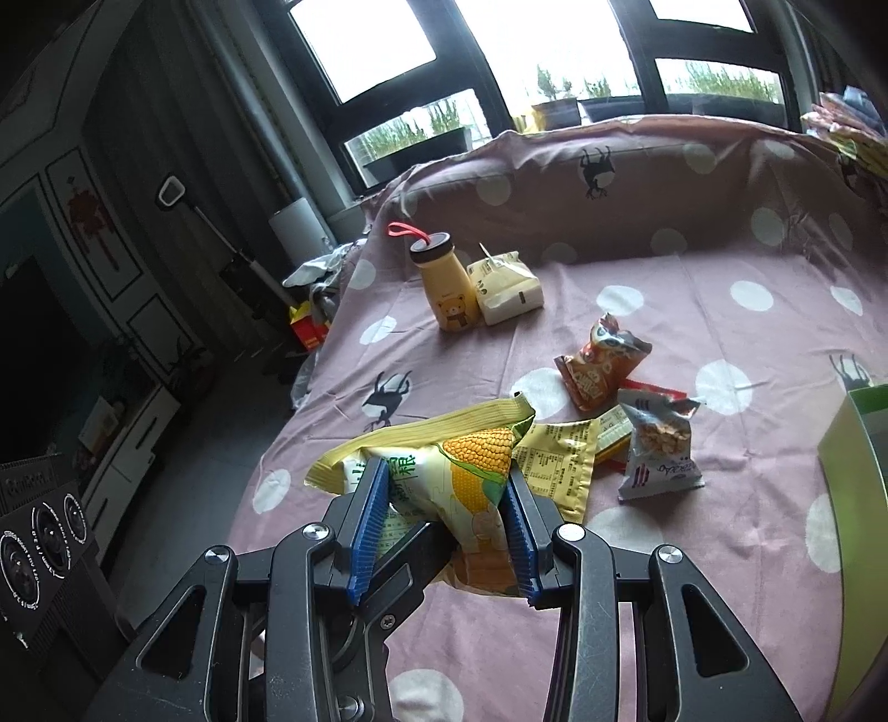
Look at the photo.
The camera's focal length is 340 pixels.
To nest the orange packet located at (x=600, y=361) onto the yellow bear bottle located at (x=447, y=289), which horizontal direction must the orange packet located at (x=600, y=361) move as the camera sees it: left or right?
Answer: left
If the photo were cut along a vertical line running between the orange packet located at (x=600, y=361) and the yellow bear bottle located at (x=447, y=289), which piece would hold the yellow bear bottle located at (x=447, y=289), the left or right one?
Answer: left
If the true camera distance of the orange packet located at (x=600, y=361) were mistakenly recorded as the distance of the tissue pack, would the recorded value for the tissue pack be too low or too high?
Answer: too low
